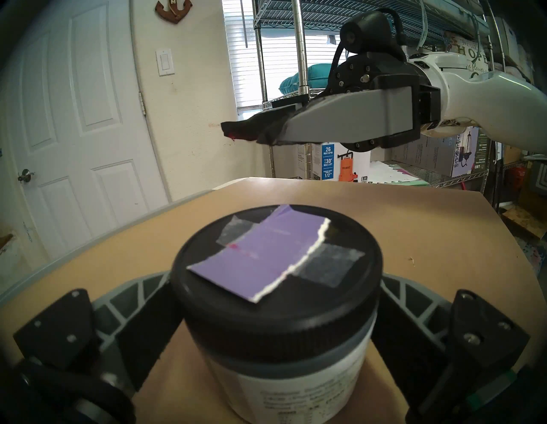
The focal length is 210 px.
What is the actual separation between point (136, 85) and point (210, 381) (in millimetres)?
1135

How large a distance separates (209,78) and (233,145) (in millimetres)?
321

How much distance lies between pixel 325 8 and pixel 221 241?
1016 millimetres

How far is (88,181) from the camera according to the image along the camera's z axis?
90.7cm

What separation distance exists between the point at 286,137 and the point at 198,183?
1.017 m

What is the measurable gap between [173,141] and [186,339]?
100.4cm

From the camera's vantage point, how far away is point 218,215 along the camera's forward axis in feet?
0.987

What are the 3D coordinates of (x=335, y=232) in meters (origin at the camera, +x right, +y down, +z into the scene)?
(0.024, 0.008, 0.078)

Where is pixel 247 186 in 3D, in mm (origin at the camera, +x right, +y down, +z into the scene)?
(-51, -50, 425)

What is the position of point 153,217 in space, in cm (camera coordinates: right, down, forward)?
(-18.2, 1.0, 30.4)

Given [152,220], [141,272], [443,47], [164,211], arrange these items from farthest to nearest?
[443,47], [164,211], [152,220], [141,272]

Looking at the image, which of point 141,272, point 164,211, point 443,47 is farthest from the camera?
point 443,47

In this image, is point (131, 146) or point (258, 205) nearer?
point (258, 205)

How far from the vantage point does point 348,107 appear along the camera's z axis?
0.342 feet

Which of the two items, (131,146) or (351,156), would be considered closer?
(351,156)

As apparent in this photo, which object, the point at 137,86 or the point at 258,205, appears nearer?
the point at 258,205

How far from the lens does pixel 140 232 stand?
26.6 cm

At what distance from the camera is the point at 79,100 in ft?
2.498

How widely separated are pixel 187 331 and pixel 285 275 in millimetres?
109

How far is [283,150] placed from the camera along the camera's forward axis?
104.2 cm

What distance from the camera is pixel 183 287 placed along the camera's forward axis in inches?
2.39

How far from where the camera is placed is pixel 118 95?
32.09 inches

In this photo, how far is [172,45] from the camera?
30.67 inches
